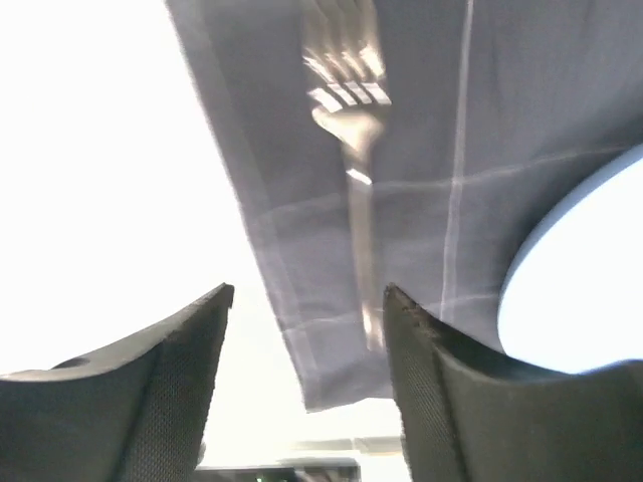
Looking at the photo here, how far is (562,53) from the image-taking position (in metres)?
0.147

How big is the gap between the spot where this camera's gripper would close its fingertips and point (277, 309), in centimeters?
10.8

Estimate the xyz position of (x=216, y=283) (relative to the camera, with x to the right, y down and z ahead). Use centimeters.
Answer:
(-6.4, 2.4, 24.1)

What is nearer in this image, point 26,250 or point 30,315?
point 26,250

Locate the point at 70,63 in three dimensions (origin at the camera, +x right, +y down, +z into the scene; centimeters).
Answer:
(-10.4, -7.5, 16.3)

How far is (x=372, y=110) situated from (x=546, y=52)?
6.8cm

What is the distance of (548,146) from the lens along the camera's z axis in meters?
0.172

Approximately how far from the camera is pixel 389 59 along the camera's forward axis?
0.495ft

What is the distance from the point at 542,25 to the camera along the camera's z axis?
141 mm

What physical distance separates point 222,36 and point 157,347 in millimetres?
116

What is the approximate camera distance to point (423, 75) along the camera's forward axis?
0.508 feet

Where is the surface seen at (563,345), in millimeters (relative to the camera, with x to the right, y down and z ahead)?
(154, 65, 249)

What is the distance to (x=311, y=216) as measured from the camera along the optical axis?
200 millimetres

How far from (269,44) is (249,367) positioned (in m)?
0.226

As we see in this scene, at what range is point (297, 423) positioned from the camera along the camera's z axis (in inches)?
13.76

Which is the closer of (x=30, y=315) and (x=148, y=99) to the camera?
(x=148, y=99)

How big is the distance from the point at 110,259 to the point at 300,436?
0.241m

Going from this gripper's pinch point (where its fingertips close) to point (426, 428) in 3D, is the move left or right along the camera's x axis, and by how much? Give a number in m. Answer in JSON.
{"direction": "right", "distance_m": 0.030}

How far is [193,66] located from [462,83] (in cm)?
10.7

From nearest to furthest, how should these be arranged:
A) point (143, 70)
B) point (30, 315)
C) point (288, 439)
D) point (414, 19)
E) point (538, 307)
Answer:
point (414, 19) < point (143, 70) < point (538, 307) < point (30, 315) < point (288, 439)

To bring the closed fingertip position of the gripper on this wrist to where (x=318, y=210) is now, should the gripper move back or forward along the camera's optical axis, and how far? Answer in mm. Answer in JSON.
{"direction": "forward", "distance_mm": 48}

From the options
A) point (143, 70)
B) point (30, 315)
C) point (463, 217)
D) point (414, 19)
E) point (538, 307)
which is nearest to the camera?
point (414, 19)

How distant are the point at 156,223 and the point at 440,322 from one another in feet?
0.548

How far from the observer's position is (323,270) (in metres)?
0.225

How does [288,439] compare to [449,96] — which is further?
[288,439]

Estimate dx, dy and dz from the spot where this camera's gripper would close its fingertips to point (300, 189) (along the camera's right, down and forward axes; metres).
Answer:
(-0.004, -0.043, 0.039)

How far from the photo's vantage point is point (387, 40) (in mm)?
146
